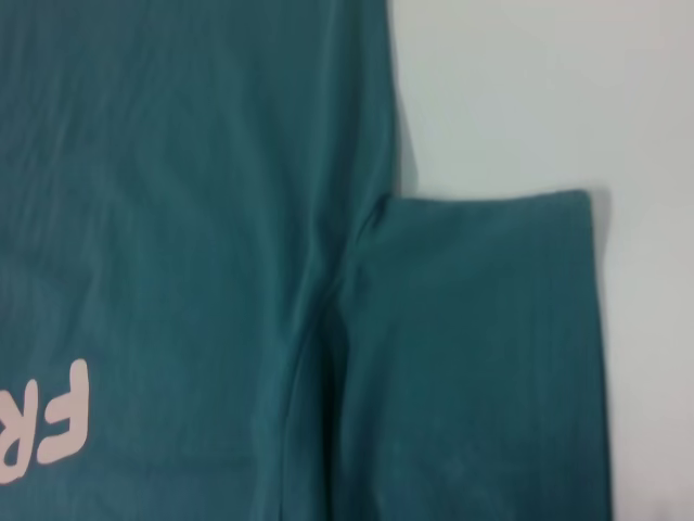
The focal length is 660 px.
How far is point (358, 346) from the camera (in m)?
0.258
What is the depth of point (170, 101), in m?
0.381
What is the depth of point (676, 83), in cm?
23.8
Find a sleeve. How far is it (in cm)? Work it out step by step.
Pixel: (461, 325)
Edges: (334, 367), (602, 355)
Size in the image = √((602 − 334)² + (367 − 355)²) = 268 px
Actual size ≈ 9.9 cm
Depth = focal length × actual size ÷ size in the image = 660 × 9.9 ÷ 268 = 24.4 cm
